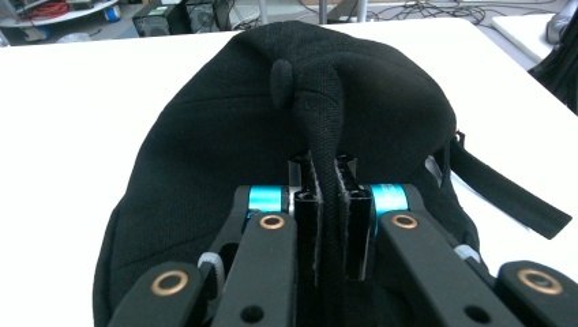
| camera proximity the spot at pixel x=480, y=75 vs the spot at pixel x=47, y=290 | spot at pixel x=47, y=290 |
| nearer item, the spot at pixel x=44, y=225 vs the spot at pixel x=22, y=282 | spot at pixel x=22, y=282 |
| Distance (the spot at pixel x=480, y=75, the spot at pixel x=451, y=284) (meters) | 0.319 |
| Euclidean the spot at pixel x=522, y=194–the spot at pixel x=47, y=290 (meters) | 0.288 |
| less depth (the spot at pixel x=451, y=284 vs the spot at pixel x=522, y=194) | spot at pixel x=451, y=284 |
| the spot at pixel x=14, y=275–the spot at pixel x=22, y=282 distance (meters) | 0.009 |
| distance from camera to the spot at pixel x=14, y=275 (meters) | 0.179 |
